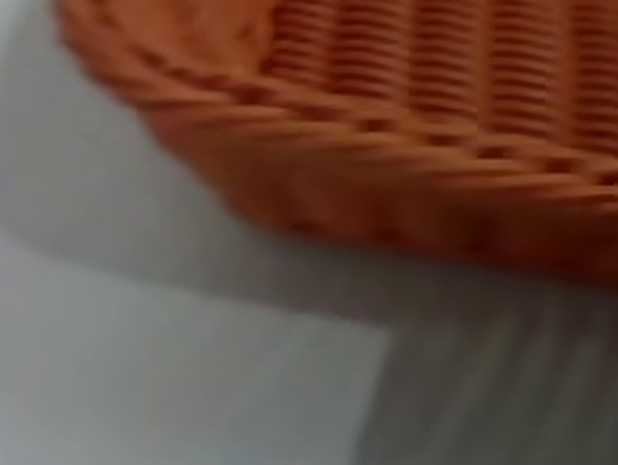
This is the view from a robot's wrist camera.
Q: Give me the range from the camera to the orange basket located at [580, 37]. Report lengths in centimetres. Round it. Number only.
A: 40
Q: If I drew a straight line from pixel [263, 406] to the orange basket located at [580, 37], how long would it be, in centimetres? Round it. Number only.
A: 16
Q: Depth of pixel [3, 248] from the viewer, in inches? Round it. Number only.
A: 14
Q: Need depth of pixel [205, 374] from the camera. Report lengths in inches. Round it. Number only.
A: 13
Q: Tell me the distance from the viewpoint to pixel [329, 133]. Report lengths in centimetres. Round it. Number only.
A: 28
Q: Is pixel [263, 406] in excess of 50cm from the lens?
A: no
